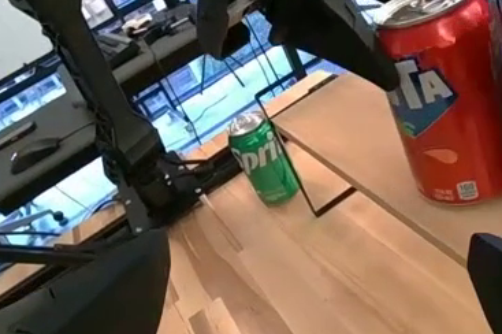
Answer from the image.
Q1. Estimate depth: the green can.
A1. 557 millimeters, roughly.

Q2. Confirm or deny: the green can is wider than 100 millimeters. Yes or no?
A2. no

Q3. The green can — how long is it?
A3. 132 millimeters or so.

